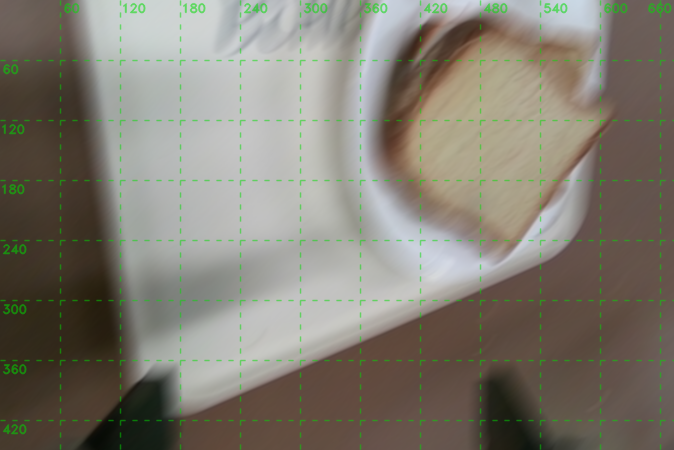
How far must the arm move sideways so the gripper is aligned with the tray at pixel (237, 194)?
54 mm to the left.
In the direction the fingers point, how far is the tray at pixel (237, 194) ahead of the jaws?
Around 110 mm.
